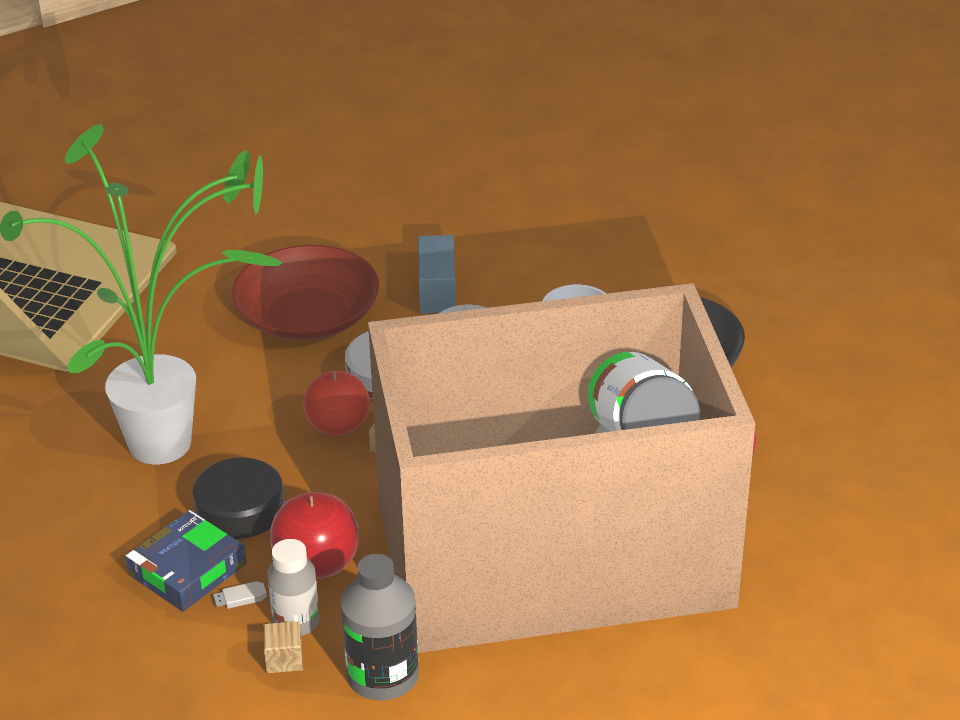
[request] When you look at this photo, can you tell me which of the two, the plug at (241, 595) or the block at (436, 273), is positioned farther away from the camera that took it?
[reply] The block
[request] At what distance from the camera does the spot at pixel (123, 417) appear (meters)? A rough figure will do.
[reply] 1.9 m
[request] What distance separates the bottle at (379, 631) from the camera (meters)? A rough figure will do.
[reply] 1.7 m
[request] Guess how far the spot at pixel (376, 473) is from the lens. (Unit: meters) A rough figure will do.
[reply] 1.9 m
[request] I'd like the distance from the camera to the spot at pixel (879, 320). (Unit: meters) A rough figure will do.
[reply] 2.1 m
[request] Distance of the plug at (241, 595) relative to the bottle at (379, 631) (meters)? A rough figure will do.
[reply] 0.2 m
